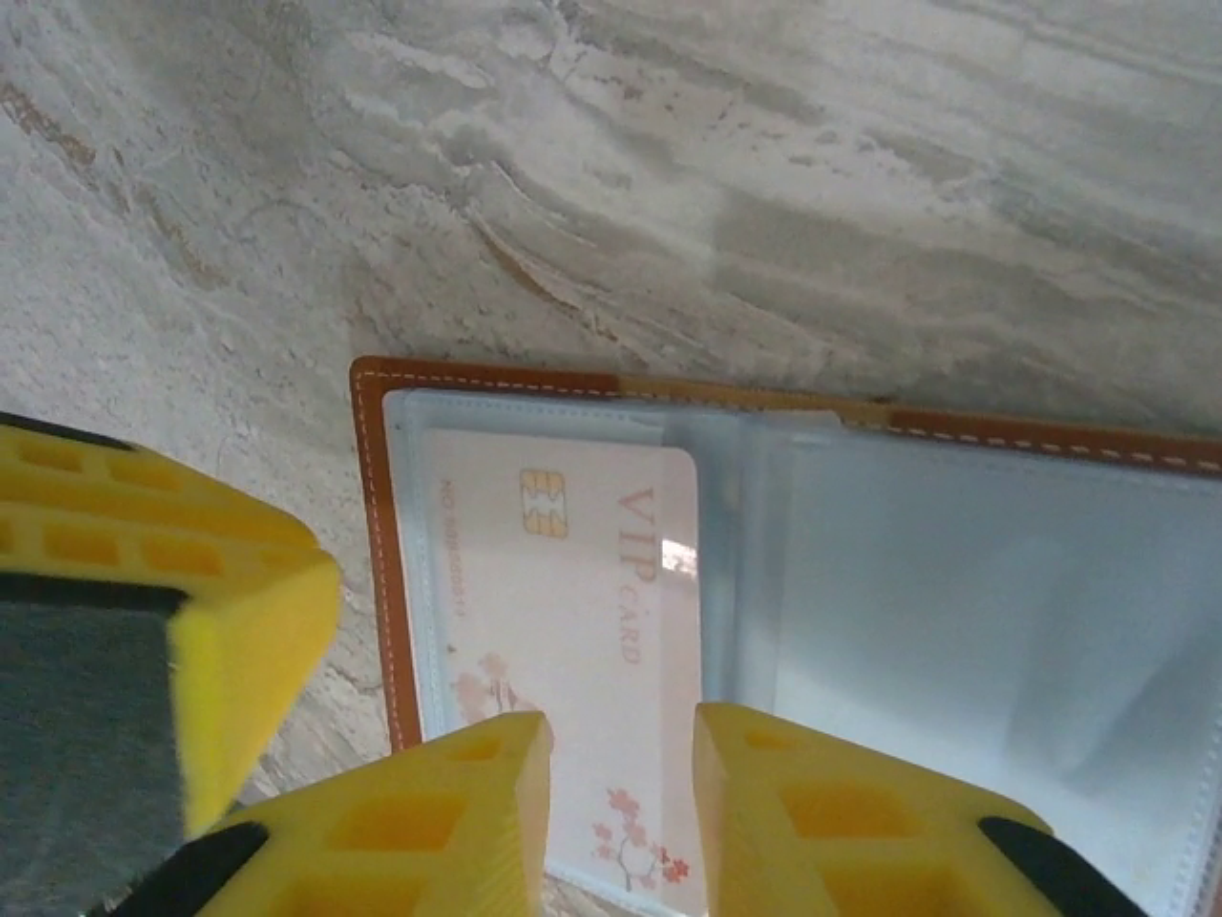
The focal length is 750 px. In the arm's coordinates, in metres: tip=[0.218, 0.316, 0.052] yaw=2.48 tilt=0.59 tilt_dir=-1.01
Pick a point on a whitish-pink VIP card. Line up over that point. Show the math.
Whitish-pink VIP card: at (575, 612)
Going straight down, the gripper lands at: (723, 638)
Gap right in the picture ≈ -0.027 m
Gap up in the picture ≈ -0.001 m
Picture right, in the arm's axes = (cos(yaw), sin(yaw)) = (cos(2.48), sin(2.48)) = (-0.789, 0.614)
Picture up, in the arm's axes = (-sin(yaw), cos(yaw)) = (-0.614, -0.789)
Move = gap right × picture right + gap up × picture up = -0.027 × (-0.789, 0.614) + (-0.001) × (-0.614, -0.789) = (0.022, -0.016) m
Target = tip + move = (0.218, 0.316) + (0.022, -0.016) = (0.240, 0.300) m
Distance to move = √(0.022² + (-0.016)²) = 0.027 m
Lined up to begin with (within 0.02 m)? 0.027 ≥ 0.02, so no
